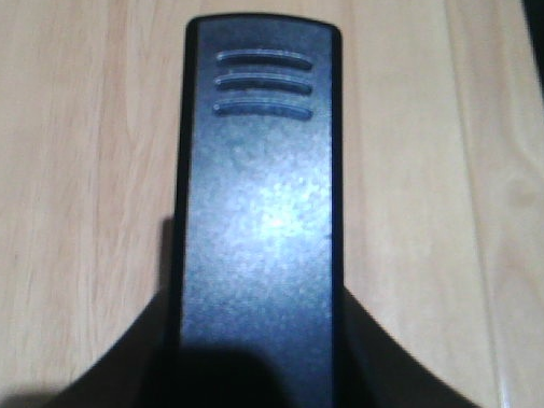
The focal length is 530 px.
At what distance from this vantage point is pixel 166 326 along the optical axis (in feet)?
0.29

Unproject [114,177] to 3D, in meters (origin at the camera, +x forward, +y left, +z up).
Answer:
(0.219, 0.065, 0.011)

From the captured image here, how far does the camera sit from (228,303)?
8.7 cm

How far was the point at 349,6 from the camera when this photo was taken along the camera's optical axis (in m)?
0.27

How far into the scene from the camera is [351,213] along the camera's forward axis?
0.725 ft

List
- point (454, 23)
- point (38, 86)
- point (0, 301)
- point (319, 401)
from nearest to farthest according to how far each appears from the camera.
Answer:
point (319, 401), point (0, 301), point (38, 86), point (454, 23)

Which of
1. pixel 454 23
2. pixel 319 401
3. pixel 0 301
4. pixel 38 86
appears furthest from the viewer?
pixel 454 23

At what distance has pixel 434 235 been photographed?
0.22m

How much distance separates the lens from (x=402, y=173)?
0.757 ft

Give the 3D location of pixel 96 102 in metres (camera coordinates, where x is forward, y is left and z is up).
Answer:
(0.232, 0.077, 0.044)

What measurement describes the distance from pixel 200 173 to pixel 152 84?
15.8cm

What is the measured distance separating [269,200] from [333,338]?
0.03 meters

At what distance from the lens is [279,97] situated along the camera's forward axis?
9.9 cm

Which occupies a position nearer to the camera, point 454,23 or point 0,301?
point 0,301

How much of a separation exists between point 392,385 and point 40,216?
0.571 ft

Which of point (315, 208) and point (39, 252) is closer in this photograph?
point (315, 208)

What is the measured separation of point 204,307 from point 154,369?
1.2 centimetres

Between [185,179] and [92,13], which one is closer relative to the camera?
[185,179]

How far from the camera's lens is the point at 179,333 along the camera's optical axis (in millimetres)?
85

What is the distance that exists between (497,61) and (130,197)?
0.18 meters

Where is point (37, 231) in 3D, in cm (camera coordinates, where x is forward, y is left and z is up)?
(20.8, 9.2, -1.1)

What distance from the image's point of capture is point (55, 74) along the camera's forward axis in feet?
0.78

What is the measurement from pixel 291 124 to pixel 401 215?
136mm
